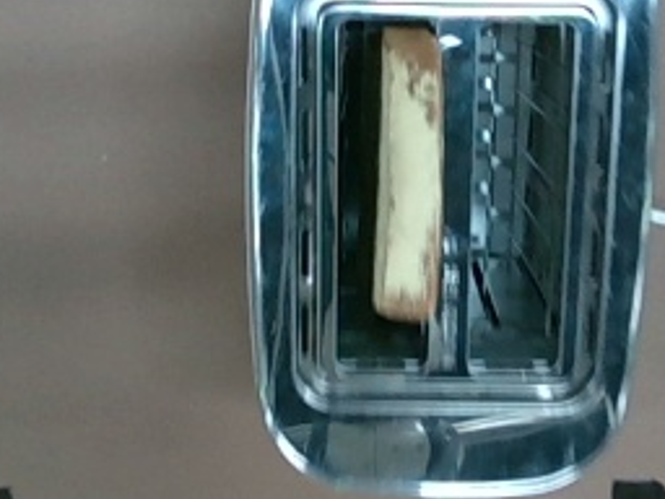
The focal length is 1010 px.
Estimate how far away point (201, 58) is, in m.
0.555
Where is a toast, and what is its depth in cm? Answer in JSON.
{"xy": [414, 175], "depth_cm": 36.3}
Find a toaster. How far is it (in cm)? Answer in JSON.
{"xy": [450, 211], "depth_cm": 39.0}
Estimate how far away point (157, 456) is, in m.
0.597
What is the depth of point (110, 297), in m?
0.579
